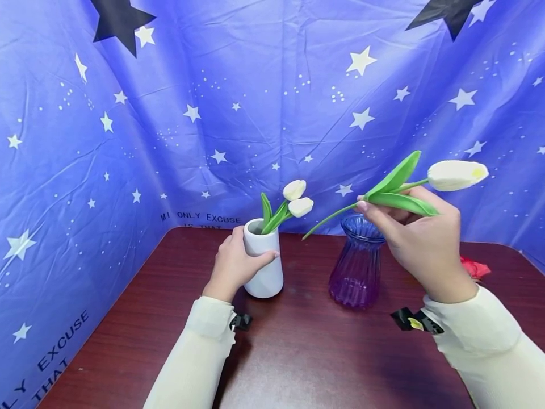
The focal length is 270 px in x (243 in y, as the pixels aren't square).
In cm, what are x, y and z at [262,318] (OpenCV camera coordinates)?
(-2.2, 27.0, 57.2)

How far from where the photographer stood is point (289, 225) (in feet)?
2.624

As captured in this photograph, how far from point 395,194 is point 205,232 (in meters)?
0.661

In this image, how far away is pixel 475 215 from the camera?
0.791 m

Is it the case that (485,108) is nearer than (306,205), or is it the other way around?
(306,205)

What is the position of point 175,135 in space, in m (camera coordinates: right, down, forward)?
(-0.245, -0.195, 0.654)

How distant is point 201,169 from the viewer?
0.722 metres

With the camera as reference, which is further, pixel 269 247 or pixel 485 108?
pixel 485 108

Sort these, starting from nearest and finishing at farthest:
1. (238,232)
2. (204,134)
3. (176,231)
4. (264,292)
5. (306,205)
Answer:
(306,205) → (238,232) → (264,292) → (204,134) → (176,231)

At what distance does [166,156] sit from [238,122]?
229mm

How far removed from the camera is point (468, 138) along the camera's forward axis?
62.6cm

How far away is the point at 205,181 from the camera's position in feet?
2.437

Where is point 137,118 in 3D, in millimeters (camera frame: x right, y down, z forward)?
(-324, -232, 617)

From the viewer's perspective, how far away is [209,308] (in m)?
0.423

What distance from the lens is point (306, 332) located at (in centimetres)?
55.2

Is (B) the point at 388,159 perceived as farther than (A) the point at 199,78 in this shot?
Yes

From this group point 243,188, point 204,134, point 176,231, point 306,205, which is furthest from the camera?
point 176,231

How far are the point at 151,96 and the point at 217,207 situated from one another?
371mm

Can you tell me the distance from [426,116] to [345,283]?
0.461 m

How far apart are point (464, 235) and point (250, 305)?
670mm

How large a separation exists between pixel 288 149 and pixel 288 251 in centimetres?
32.0

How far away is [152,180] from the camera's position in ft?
2.402

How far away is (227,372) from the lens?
47.6cm
